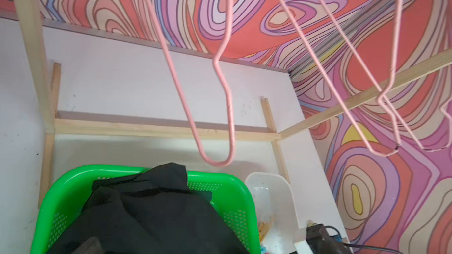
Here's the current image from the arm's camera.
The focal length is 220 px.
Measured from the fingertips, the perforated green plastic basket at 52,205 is 31.2 centimetres away.
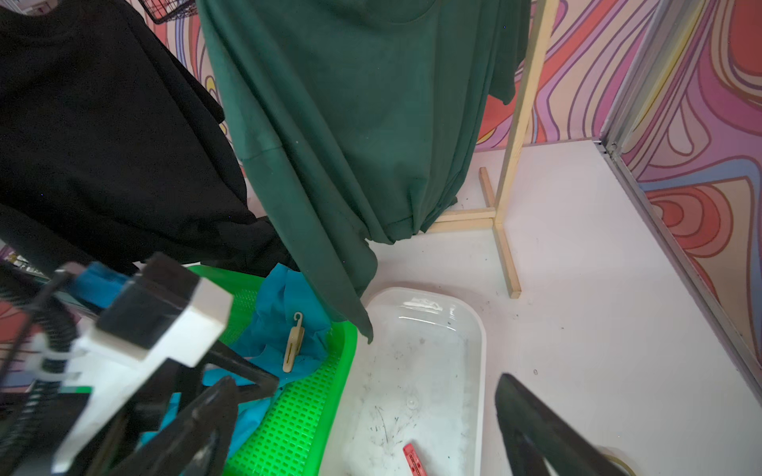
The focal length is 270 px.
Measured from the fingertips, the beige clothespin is 31.7 centimetres away.
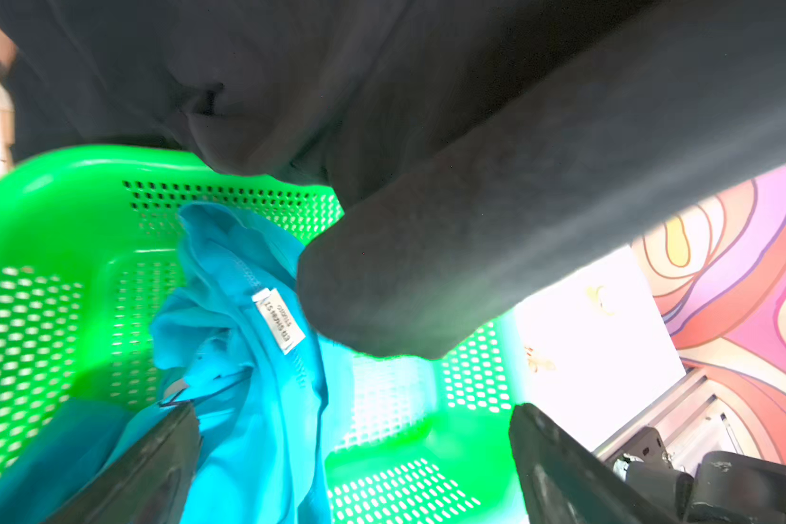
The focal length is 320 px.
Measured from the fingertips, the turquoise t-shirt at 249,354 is 11.0 centimetres away.
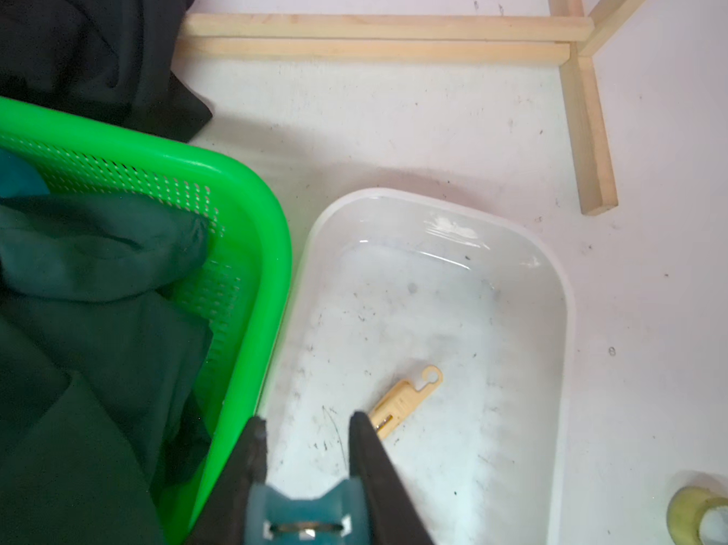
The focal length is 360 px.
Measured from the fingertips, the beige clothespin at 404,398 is 18.6 centimetres away.
